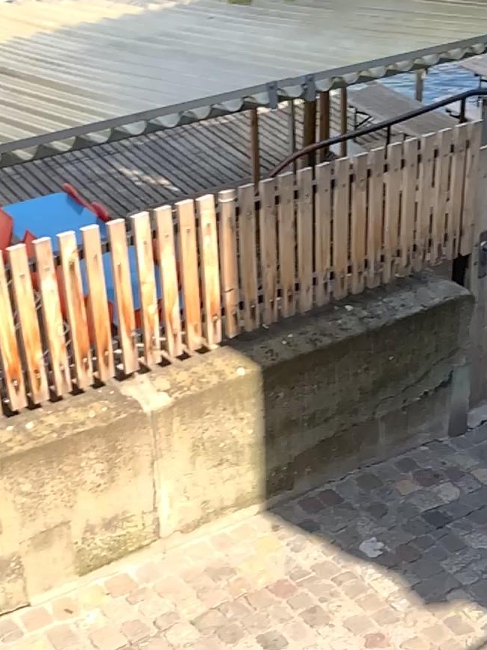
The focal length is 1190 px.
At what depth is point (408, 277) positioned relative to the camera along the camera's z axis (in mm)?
4598

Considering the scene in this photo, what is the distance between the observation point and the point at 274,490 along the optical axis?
15.0 feet

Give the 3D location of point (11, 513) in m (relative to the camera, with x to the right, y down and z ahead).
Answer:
(-0.74, 0.60, 3.84)

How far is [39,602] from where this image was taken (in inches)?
160

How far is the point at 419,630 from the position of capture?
13.0ft

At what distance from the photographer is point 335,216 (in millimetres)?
4330

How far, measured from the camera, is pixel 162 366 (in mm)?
4038

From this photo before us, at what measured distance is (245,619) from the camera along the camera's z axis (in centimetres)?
402

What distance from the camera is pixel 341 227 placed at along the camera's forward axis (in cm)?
436

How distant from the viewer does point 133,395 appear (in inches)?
156

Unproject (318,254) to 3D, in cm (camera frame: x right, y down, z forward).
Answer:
(27, -25, 434)
